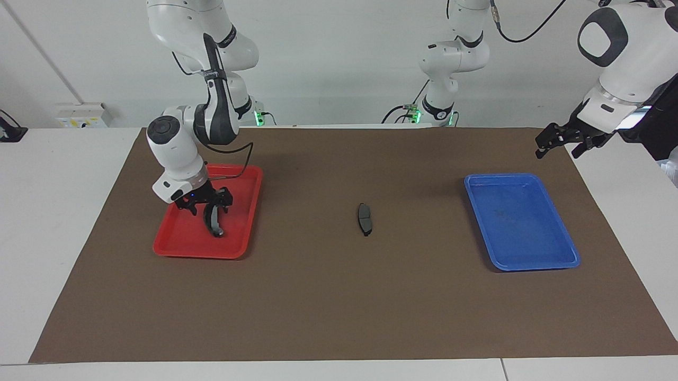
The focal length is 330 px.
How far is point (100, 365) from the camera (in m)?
0.77
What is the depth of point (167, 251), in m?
0.92
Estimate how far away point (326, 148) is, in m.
1.19
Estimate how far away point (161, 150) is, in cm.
69.0
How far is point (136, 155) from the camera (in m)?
1.15
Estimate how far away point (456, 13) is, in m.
1.01
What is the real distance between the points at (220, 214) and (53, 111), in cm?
161.2
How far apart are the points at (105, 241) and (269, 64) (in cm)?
114.4
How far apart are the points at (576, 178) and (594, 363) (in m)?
0.61
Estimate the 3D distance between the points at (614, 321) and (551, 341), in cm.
19.3
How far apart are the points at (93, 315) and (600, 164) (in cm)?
166.2
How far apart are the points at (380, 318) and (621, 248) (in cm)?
76.9
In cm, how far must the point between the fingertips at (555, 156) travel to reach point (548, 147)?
7.2
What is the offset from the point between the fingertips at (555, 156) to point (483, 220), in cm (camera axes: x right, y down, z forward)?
-8.1, 17.5, 21.1
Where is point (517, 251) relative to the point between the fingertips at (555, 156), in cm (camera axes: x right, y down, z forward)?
-0.1, 26.1, 16.7
